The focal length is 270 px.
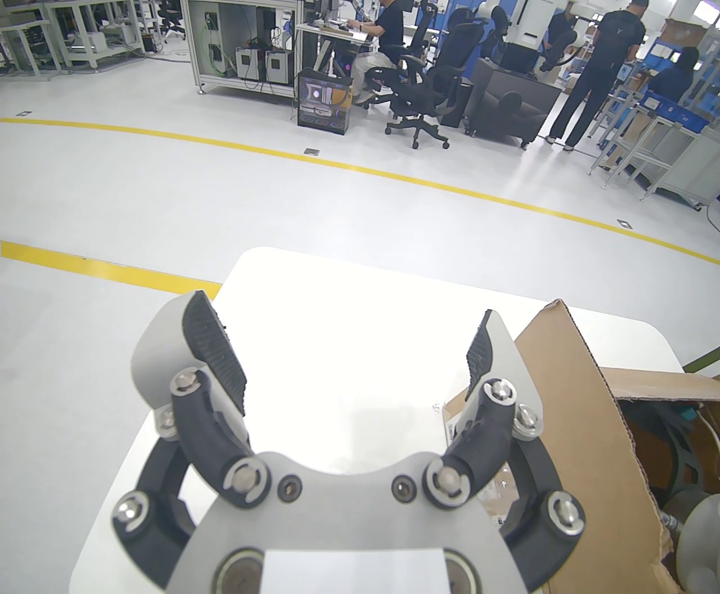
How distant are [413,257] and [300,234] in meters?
0.66

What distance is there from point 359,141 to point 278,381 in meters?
2.50

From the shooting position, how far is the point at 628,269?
1.81m

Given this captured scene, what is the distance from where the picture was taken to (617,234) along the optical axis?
2080 mm

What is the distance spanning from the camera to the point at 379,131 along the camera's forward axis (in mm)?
2567

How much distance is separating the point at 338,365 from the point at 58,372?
3.934ft

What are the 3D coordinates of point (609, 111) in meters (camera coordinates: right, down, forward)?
(3.792, -2.786, 3.563)

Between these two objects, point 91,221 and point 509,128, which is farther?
point 509,128

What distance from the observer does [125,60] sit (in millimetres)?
3078

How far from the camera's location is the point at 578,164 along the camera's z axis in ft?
9.48

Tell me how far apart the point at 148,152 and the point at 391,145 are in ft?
6.34

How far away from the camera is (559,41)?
8.044ft

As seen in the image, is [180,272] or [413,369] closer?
[413,369]

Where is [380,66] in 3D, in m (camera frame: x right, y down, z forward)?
(0.304, -2.463, 2.726)

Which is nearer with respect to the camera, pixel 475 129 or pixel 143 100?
pixel 143 100

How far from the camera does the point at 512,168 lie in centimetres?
250.3

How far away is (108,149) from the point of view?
5.908 ft

